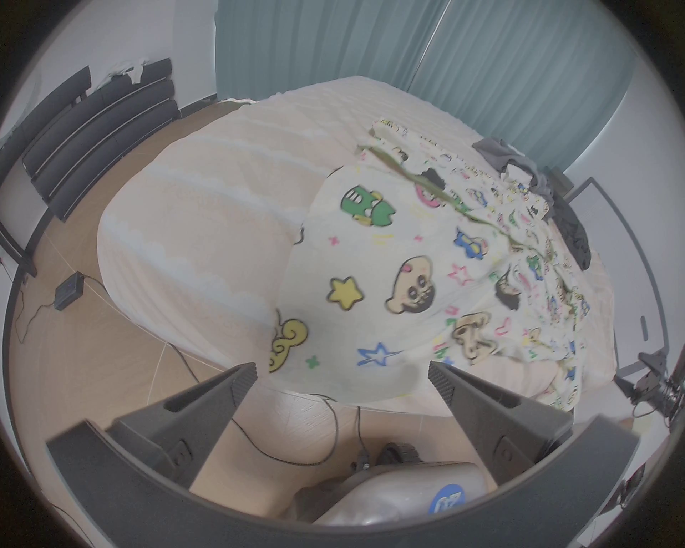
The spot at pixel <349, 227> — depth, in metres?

0.145

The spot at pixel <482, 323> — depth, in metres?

0.139

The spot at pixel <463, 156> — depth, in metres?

0.381

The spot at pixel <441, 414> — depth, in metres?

0.152

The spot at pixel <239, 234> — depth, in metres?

0.120

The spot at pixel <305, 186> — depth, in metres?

0.158

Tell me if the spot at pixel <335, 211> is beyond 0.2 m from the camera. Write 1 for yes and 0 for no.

0

